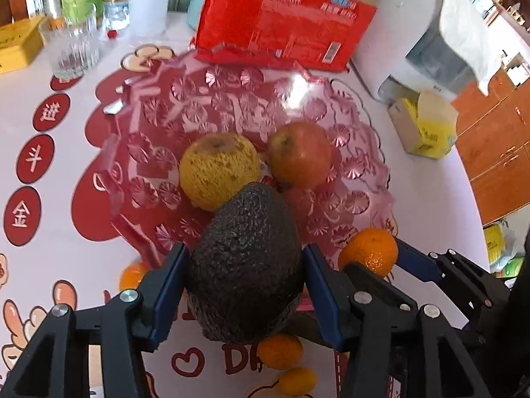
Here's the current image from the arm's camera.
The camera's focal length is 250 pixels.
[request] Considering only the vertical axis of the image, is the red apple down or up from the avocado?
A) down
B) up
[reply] B
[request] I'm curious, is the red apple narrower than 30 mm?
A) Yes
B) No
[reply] B
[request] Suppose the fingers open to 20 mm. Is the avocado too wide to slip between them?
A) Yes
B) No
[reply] A
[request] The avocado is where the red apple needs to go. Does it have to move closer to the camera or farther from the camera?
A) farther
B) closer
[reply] B
